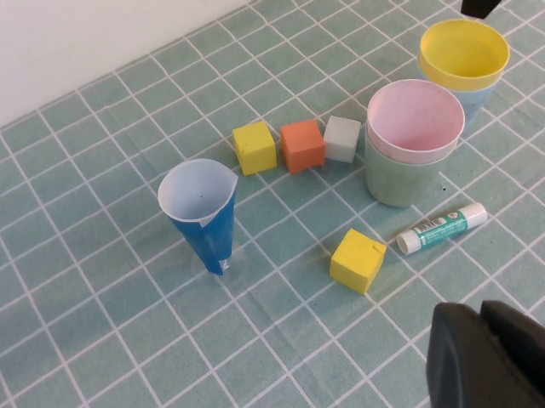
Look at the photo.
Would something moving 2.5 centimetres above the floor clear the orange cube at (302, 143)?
nope
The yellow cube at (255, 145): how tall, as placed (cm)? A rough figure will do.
4 centimetres
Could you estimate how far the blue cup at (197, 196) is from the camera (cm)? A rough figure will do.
41 centimetres
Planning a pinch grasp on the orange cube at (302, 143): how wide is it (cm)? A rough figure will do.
4 centimetres
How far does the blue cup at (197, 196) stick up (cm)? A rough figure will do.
12 centimetres
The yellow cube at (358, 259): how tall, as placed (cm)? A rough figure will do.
4 centimetres
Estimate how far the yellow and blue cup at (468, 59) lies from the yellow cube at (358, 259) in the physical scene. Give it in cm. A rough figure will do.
22 centimetres
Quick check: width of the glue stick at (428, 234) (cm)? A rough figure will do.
2 centimetres
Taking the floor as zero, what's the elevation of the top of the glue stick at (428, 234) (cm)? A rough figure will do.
2 centimetres
